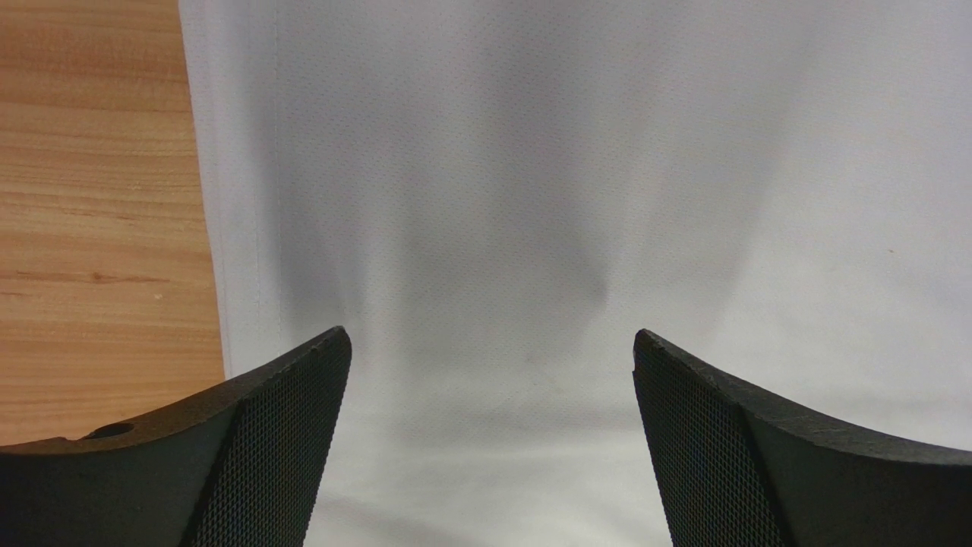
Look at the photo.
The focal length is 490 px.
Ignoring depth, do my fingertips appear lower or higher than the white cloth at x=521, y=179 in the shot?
lower
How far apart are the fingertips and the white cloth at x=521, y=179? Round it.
approx 5 cm
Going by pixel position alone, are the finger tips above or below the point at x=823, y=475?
above
